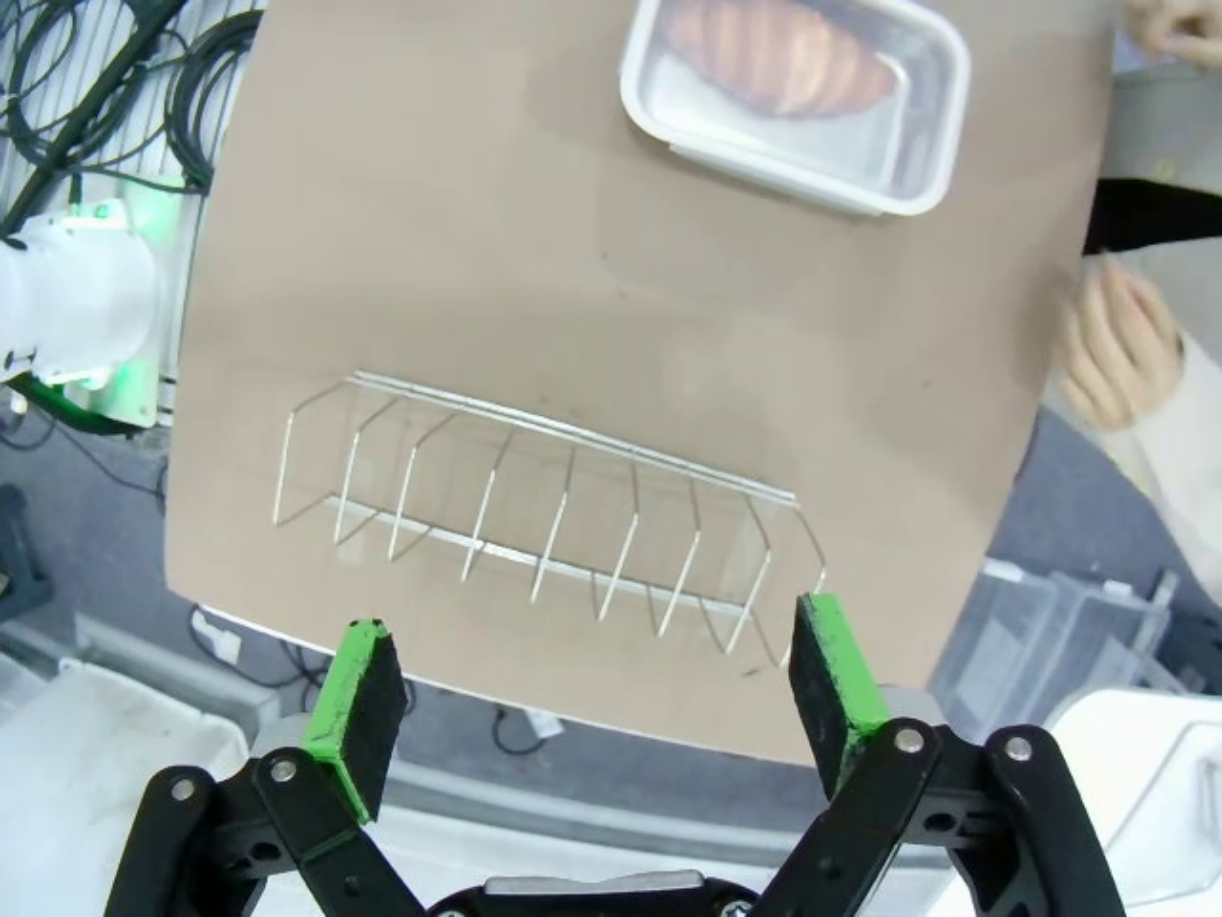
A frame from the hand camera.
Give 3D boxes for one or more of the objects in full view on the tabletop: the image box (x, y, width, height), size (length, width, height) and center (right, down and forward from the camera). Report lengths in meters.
1. silver wire rack: [273, 373, 554, 280], [0.376, 0.122, 0.018], [-0.040, 0.038, 0.441] m

